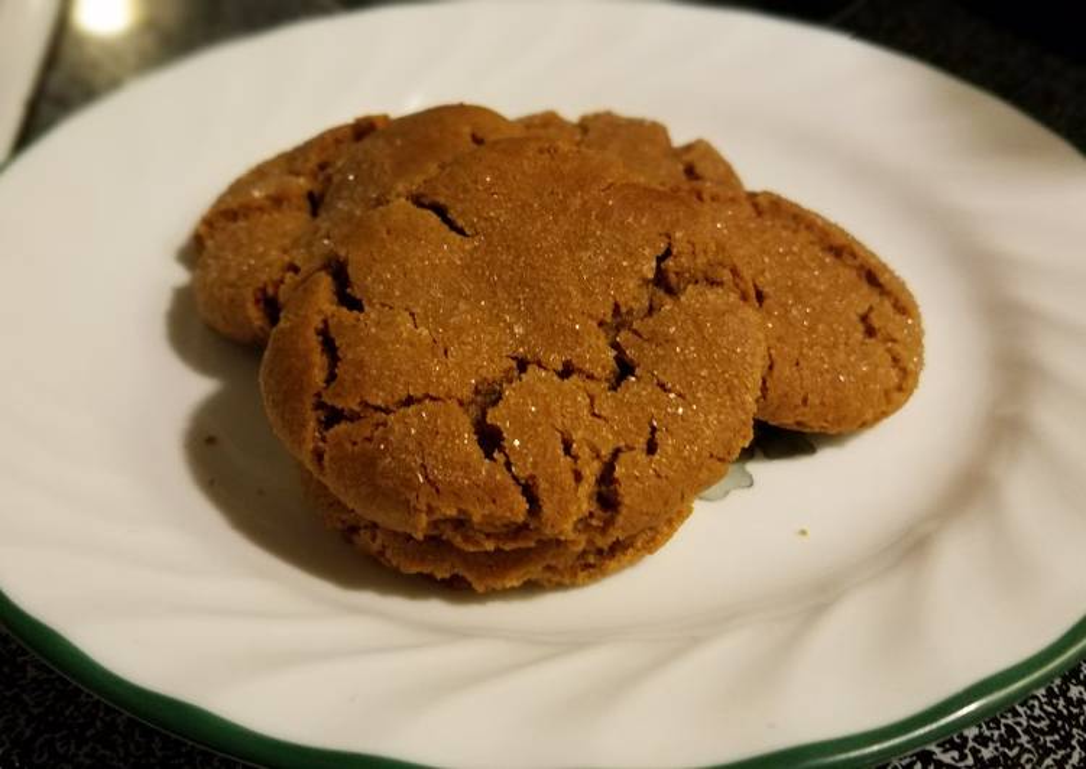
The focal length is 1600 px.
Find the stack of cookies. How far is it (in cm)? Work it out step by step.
Position in the image: (535, 331)
Opposite edges: (200, 308), (917, 354)
Span in pixels = sqrt((917 - 200)^2 + (354 - 308)^2) = 718 px
Real span: about 12.0 cm
Depth = focal length * real span / span in pixels = 1600 * 12.0 / 718 = 26.7 cm
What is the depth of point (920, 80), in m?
0.36
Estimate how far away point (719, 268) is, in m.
0.27
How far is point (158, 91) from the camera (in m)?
0.36
